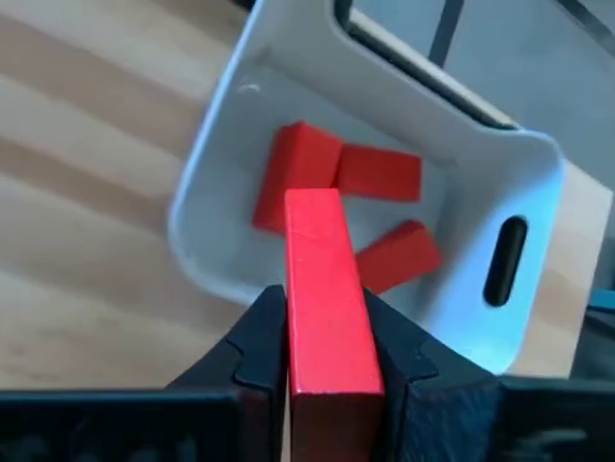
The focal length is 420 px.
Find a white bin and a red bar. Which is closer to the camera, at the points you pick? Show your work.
White bin: pixel (305, 75), depth ≈ 24.9 cm
Red bar: pixel (336, 380), depth ≈ 6.8 cm
Compare the depths: 6.8 < 24.9
Closer to the camera: red bar
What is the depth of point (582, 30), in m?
1.84
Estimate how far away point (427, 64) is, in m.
0.30
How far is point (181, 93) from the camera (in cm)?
23.7
